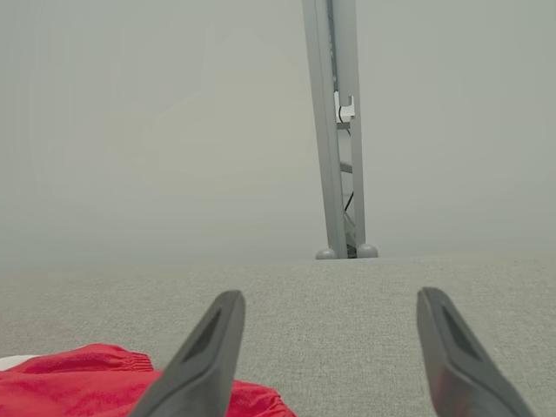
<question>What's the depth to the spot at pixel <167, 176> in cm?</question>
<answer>Its depth is about 78.5 cm.</answer>
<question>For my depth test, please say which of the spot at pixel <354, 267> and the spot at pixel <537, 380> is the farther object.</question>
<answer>The spot at pixel <354, 267>, I'd say.</answer>
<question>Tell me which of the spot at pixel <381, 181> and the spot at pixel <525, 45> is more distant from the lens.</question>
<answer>I think the spot at pixel <381, 181>.</answer>
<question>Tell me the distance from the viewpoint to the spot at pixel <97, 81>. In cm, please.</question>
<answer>Roughly 74.8 cm.</answer>
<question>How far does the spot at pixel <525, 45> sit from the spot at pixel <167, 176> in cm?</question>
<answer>That's roughly 60.3 cm.</answer>
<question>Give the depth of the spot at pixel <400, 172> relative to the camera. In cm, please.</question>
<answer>Looks like 72.3 cm.</answer>
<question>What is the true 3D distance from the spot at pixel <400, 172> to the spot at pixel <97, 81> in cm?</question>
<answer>About 51.3 cm, straight-line.</answer>
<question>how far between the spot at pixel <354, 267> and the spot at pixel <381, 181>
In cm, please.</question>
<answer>Close to 31.5 cm.</answer>
